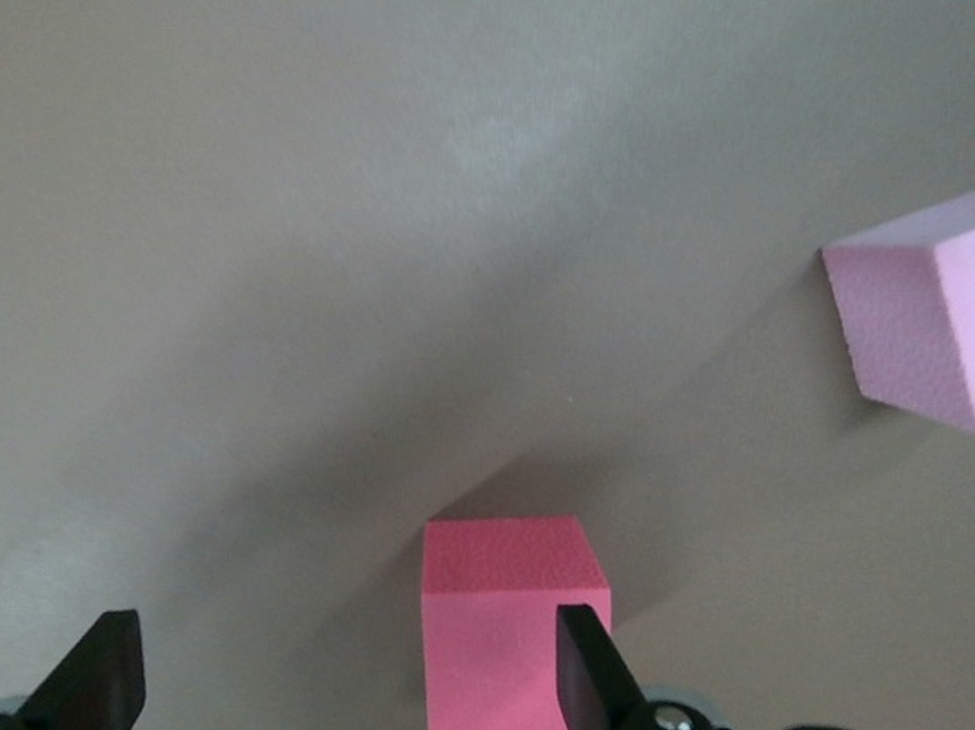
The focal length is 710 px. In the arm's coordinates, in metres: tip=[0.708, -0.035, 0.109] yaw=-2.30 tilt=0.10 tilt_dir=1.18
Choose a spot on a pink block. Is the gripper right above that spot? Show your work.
Pink block: at (910, 325)
Going straight down, the gripper lands at: (394, 468)
Error right in the image ~ 0.168 m
Error up in the image ~ 0.059 m
Image right, in the arm's axes = (cos(yaw), sin(yaw)) = (cos(-2.30), sin(-2.30)) = (-0.666, -0.746)
Image up, in the arm's axes = (-sin(yaw), cos(yaw)) = (0.746, -0.666)
Move = error right * image right + error up * image up = 0.168 * (-0.666, -0.746) + 0.059 * (0.746, -0.666) = (-0.068, -0.165) m
New position = tip + move = (0.708, -0.035) + (-0.068, -0.165) = (0.640, -0.200) m
Distance to move = sqrt((-0.068)**2 + (-0.165)**2) = 0.178 m
Lined up (within 0.02 m)? 0.178 >= 0.02, so no
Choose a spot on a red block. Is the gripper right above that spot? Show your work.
Red block: at (512, 631)
Going straight down, the gripper lands at: (394, 468)
Error right in the image ~ 0.042 m
Error up in the image ~ -0.030 m
Image right, in the arm's axes = (cos(yaw), sin(yaw)) = (cos(-2.30), sin(-2.30)) = (-0.666, -0.746)
Image up, in the arm's axes = (-sin(yaw), cos(yaw)) = (0.746, -0.666)
Move = error right * image right + error up * image up = 0.042 * (-0.666, -0.746) + (-0.030) * (0.746, -0.666) = (-0.050, -0.011) m
New position = tip + move = (0.708, -0.035) + (-0.050, -0.011) = (0.658, -0.046) m
Distance to move = sqrt((-0.050)**2 + (-0.011)**2) = 0.051 m
Lined up (within 0.02 m)? 0.051 >= 0.02, so no
